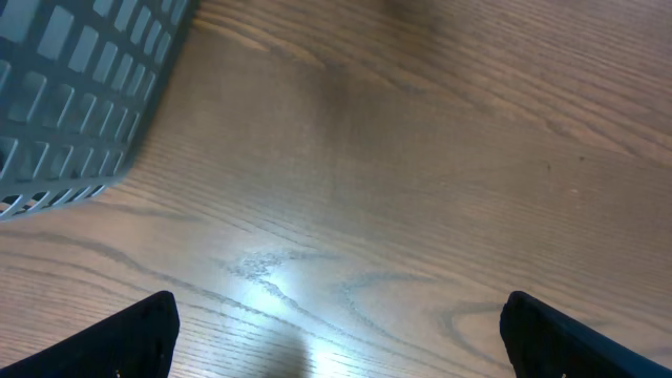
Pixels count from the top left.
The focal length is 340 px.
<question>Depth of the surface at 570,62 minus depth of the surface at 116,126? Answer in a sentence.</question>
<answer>The distance from the camera to the surface at 570,62 minus the distance to the surface at 116,126 comes out to 98 mm.</answer>
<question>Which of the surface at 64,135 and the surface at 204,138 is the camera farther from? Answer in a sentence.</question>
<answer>In terms of distance to the camera, between the surface at 64,135 and the surface at 204,138 the larger belongs to the surface at 204,138.</answer>
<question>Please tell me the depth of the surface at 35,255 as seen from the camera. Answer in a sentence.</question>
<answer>The surface at 35,255 has a depth from the camera of 336 mm.</answer>
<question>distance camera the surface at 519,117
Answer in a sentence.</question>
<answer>The range from the camera to the surface at 519,117 is 361 mm.</answer>
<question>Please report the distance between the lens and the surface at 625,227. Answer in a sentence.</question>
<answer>Seen from the camera, the surface at 625,227 lies at a depth of 370 mm.</answer>
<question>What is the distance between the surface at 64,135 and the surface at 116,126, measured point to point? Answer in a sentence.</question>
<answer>As the crow flies, the surface at 64,135 to the surface at 116,126 is 60 mm.</answer>
